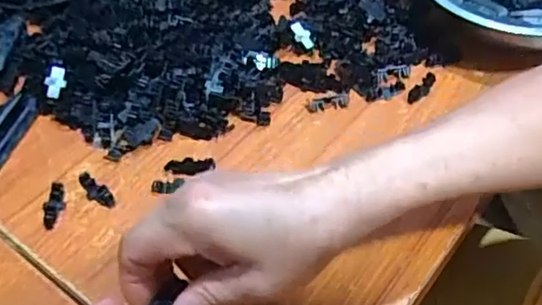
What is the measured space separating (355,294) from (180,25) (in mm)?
286

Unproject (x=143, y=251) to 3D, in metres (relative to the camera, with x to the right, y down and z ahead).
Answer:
(-0.062, 0.050, 0.307)

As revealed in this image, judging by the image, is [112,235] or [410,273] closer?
[410,273]

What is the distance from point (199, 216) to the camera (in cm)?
29.1

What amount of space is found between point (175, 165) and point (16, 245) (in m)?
0.12

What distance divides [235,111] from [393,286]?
19.1 cm

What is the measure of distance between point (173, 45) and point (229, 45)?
1.83 inches

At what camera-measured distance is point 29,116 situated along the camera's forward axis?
0.50 meters

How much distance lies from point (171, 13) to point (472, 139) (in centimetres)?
32.6

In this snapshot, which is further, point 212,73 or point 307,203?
point 212,73

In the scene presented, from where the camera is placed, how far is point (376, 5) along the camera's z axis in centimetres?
51.4

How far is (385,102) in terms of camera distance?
47.1 centimetres

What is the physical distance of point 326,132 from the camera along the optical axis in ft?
1.52

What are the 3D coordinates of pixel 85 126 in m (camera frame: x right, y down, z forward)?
(-0.139, -0.020, 0.482)

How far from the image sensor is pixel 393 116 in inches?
18.33

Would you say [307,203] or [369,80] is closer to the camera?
[307,203]

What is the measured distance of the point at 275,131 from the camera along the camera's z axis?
0.47 metres

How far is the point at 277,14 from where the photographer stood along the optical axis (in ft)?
1.79

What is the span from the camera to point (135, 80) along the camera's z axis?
0.48 meters

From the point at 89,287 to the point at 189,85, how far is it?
0.17m

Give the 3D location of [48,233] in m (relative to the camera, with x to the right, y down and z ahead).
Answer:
(-0.149, 0.056, 0.435)

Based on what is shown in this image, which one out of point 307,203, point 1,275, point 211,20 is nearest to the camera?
point 307,203

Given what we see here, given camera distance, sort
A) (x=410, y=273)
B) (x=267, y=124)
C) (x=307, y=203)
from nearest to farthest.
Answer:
(x=307, y=203) → (x=410, y=273) → (x=267, y=124)
